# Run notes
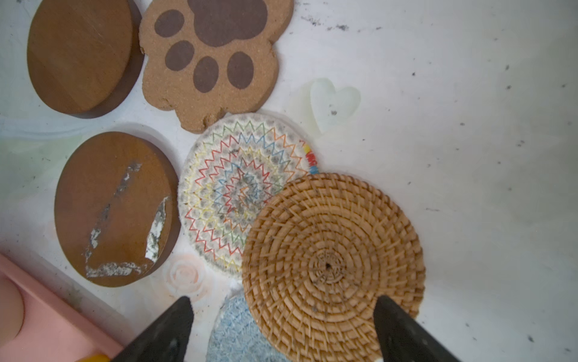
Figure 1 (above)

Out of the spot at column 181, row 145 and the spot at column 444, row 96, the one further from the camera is the spot at column 181, row 145.
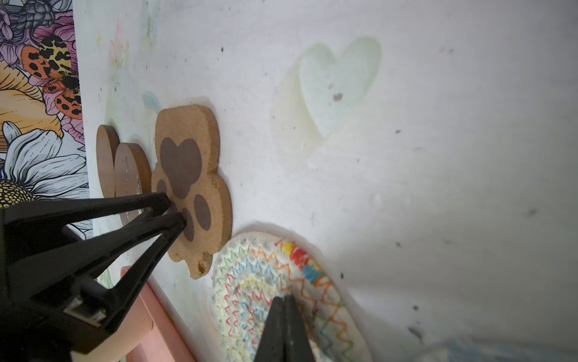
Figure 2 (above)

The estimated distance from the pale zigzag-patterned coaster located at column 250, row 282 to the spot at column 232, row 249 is 2.1 cm.
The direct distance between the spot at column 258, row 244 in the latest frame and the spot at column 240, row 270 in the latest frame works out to 2.4 cm.
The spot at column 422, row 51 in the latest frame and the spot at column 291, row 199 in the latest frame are 6.7 cm apart.
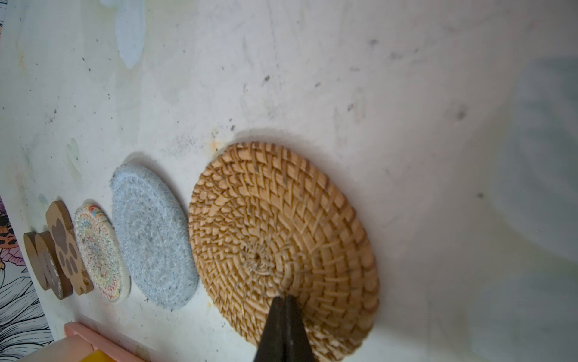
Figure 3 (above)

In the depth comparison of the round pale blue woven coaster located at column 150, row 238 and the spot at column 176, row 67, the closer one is the spot at column 176, row 67.
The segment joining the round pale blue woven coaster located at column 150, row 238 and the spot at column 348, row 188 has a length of 14.8 cm.
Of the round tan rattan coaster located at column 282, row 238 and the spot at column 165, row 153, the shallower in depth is the round tan rattan coaster located at column 282, row 238.
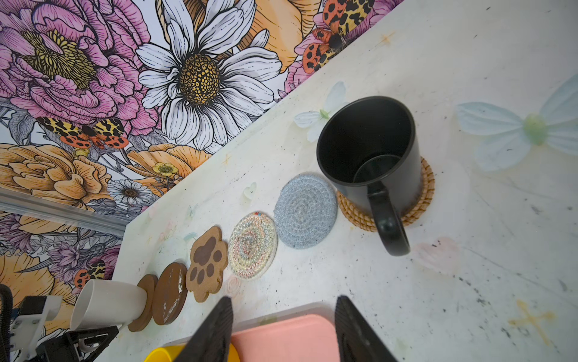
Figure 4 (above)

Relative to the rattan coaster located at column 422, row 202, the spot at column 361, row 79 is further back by 11.7 cm.
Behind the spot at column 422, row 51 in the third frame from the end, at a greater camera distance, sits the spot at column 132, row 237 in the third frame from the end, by 6.4 cm.
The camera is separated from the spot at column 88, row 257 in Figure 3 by 23.5 cm.
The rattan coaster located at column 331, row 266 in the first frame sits 12.2 cm from the camera.
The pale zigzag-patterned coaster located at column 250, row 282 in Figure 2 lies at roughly 11.3 cm from the camera.
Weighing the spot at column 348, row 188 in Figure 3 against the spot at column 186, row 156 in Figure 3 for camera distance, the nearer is the spot at column 348, row 188 in Figure 3.
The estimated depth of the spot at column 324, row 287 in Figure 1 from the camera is 12.2 cm.
